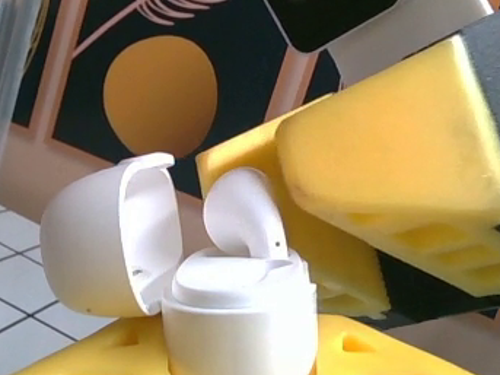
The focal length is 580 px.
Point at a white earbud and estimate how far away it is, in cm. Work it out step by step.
Location: (245, 212)
Opposite edges: (204, 225), (277, 210)
Apparent span = √((277 − 204)² + (225 − 210)²) = 75 px
True span ≈ 1.3 cm
Depth = focal length × true span / apparent span = 580 × 1.3 / 75 = 10.1 cm
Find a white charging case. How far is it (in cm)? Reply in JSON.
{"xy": [233, 368], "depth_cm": 6.9}
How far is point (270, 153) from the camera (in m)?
0.12
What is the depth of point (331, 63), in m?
0.74
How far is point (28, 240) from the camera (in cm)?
76.5
